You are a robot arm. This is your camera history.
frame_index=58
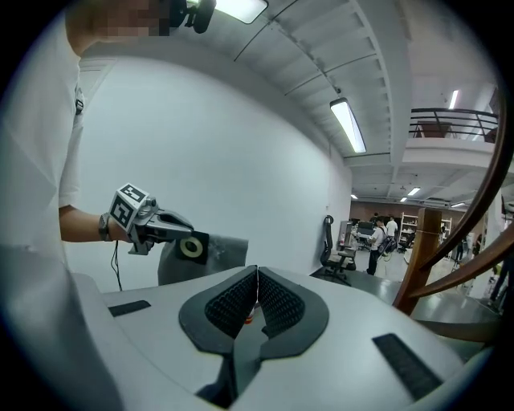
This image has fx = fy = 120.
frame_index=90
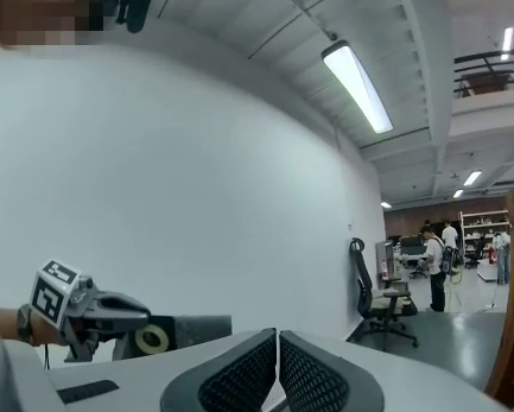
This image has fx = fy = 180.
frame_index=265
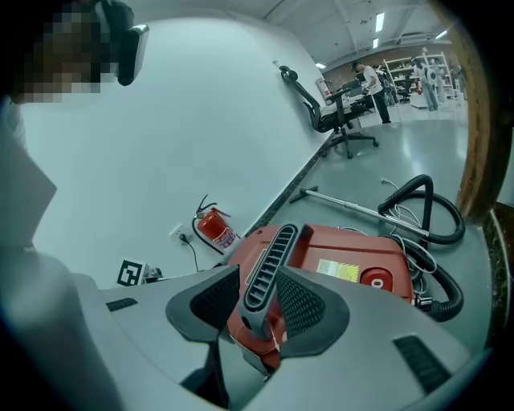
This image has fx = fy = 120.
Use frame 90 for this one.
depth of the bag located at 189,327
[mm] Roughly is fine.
248 millimetres
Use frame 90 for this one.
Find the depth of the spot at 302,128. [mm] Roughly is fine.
1505 millimetres
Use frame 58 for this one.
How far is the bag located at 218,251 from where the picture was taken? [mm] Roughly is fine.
278 millimetres
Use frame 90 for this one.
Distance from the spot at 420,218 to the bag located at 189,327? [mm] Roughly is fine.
6032 millimetres
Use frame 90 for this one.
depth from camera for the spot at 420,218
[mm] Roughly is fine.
3935 millimetres
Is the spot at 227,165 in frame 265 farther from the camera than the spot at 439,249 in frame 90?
no
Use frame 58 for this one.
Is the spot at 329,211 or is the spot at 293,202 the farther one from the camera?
the spot at 329,211
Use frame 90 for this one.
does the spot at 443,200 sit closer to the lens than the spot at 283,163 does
no
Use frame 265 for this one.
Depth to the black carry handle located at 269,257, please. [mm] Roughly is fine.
124 millimetres
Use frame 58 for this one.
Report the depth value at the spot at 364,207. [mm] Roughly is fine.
4692 millimetres
